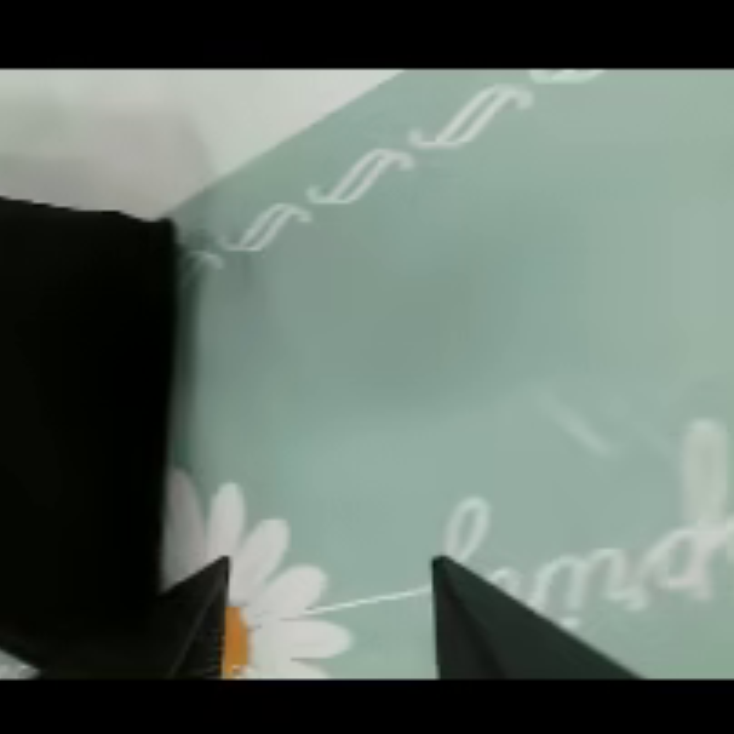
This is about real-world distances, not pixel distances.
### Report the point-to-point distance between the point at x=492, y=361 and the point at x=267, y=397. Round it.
3 in

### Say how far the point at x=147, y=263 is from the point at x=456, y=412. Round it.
5 in

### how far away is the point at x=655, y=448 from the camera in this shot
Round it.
9 in

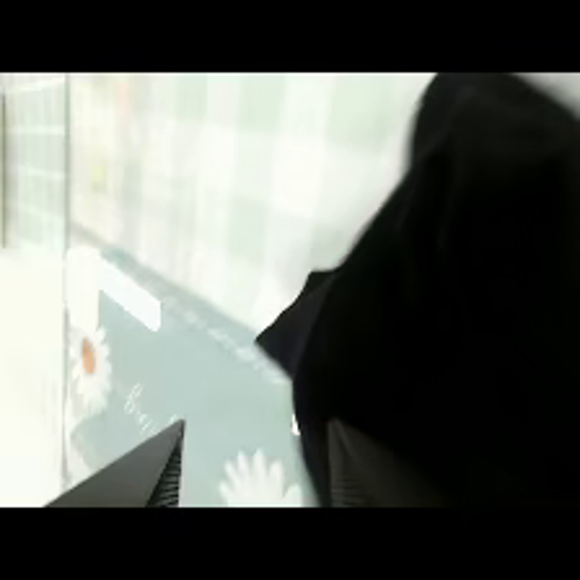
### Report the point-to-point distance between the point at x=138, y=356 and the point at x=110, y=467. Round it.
15 in

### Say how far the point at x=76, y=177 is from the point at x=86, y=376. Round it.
8 in

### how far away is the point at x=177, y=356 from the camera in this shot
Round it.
18 in

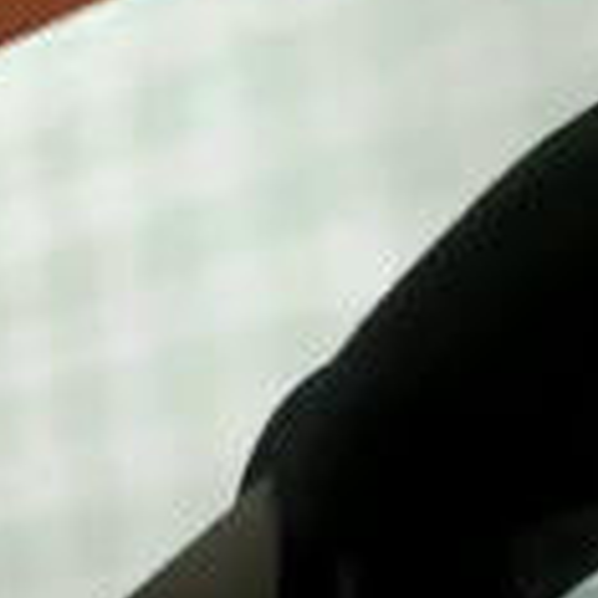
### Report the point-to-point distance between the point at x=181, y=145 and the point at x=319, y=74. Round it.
4 in

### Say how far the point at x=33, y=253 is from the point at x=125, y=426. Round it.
5 in

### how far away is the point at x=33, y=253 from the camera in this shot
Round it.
28 in

